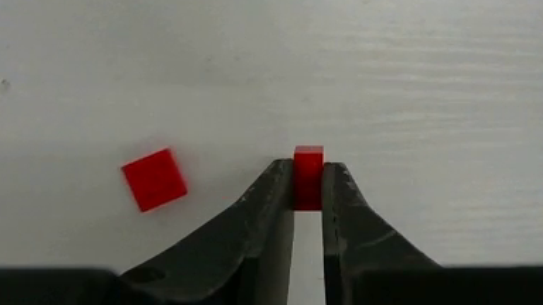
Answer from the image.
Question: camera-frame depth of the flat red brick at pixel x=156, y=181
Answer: 17.4 centimeters

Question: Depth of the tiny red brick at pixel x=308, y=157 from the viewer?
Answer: 15.4 centimeters

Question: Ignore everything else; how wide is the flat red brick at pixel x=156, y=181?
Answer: 1.7 centimeters

